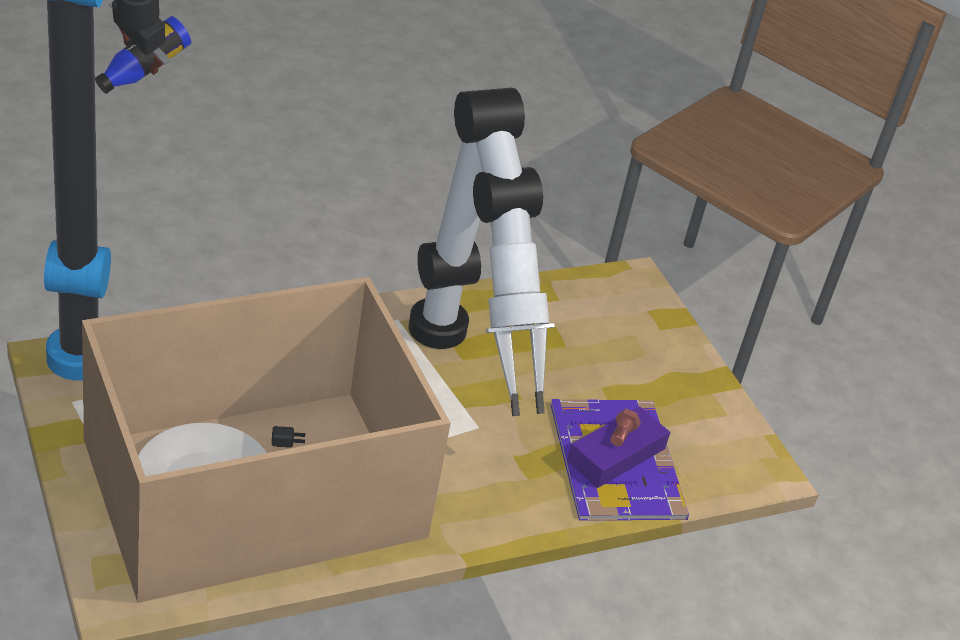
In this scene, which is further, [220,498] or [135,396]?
[135,396]

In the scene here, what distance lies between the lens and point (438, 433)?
2019 mm

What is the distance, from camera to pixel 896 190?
4.295 metres

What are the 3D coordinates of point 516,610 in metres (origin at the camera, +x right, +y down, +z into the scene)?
(0.069, 0.549, 2.983)

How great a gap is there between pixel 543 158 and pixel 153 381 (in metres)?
2.143

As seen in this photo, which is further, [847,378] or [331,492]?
[847,378]

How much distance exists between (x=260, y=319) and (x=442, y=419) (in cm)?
32.2

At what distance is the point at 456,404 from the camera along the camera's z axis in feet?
7.760

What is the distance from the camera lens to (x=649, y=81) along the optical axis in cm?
453.6

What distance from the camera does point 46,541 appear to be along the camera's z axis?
293.9cm

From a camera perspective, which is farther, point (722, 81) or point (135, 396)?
point (722, 81)

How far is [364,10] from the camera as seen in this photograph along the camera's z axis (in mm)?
4597

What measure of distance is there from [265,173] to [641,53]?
1.315 metres

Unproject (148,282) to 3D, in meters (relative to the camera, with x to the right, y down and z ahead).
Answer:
(-0.743, -0.084, 3.539)

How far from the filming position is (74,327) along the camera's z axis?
7.342 ft

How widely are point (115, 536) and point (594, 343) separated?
32.90 inches

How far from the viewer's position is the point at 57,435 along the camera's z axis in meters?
2.196
